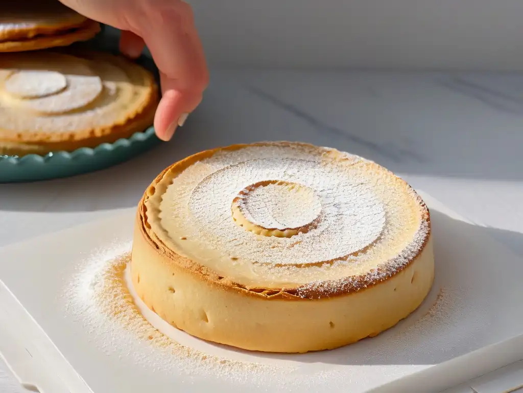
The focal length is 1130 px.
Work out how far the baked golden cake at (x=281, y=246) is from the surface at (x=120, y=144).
218 mm

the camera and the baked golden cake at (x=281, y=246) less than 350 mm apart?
no

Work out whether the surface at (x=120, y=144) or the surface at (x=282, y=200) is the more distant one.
the surface at (x=120, y=144)

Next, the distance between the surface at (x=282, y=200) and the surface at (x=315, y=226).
40 mm

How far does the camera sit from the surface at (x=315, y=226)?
676 mm

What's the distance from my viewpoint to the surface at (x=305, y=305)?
624 mm

